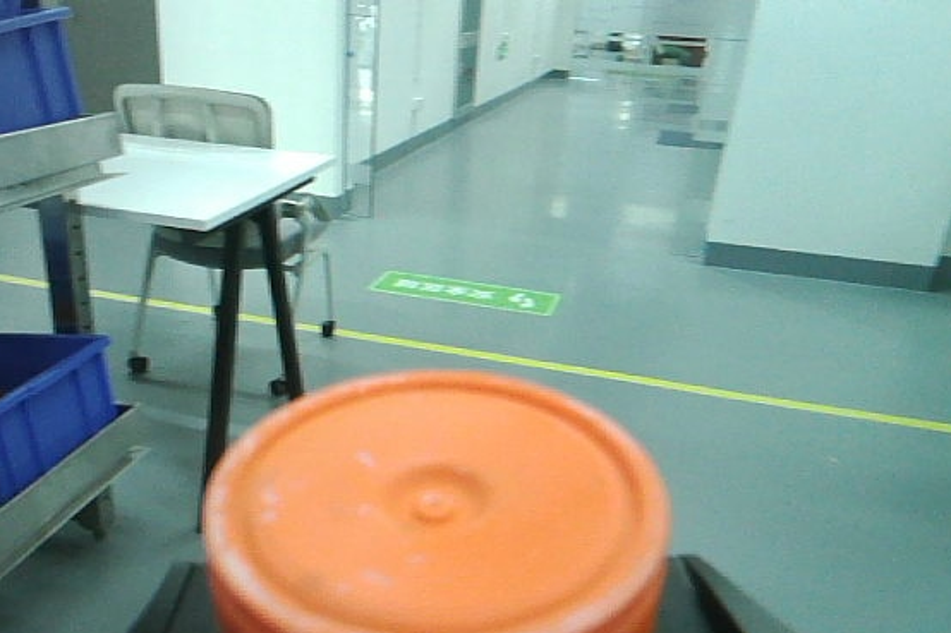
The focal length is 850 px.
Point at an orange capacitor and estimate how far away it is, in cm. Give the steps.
Pixel: (435, 532)
Edge pixels: (213, 596), (660, 596)
Span in the image = 660 - 213 = 447 px
Real span: about 4.0 cm
Depth = focal length * real span / span in the image = 850 * 4.0 / 447 = 7.6 cm
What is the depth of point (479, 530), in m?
0.078
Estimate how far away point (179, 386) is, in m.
2.411
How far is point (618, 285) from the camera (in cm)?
331.0
